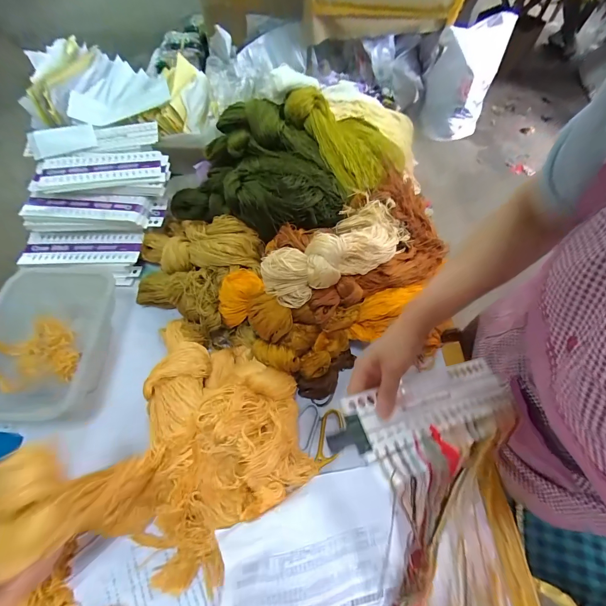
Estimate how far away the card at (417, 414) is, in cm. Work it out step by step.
Edge pixels: (332, 453), (506, 386)
True size ≈ 24.1 cm
Apparent size = √((506 - 332)² + (453 - 386)²) = 186 px
Focal length ≈ 310 px
Depth = focal length · true size / apparent size = 310 · 24.1 / 186 = 40.2 cm
